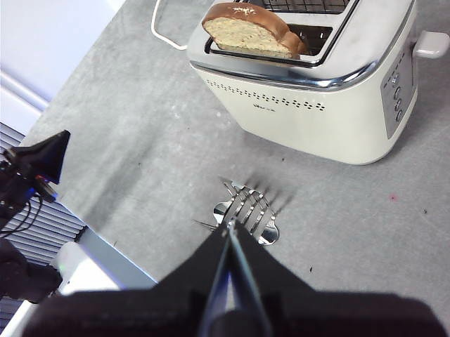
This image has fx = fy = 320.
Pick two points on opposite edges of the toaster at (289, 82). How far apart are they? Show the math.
Real size ≈ 25.1 cm
Endpoints: (204, 82), (417, 82)
Size in pixels = 417 − 204 = 213 px
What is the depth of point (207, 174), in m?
0.537
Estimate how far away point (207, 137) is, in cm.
57.7
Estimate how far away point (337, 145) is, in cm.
37.7
